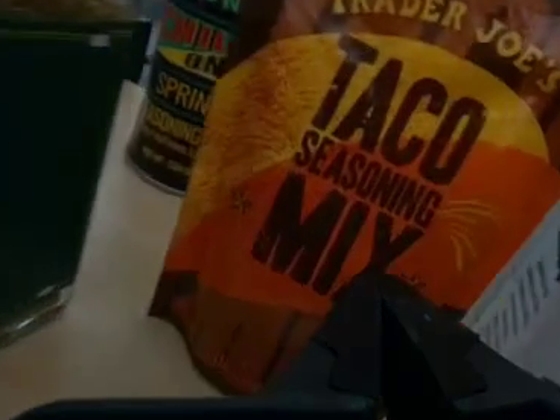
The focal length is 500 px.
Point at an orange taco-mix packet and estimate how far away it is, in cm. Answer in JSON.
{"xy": [442, 52], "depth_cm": 8.7}
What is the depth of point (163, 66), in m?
0.168
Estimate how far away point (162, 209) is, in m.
0.173
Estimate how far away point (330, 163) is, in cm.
9.5
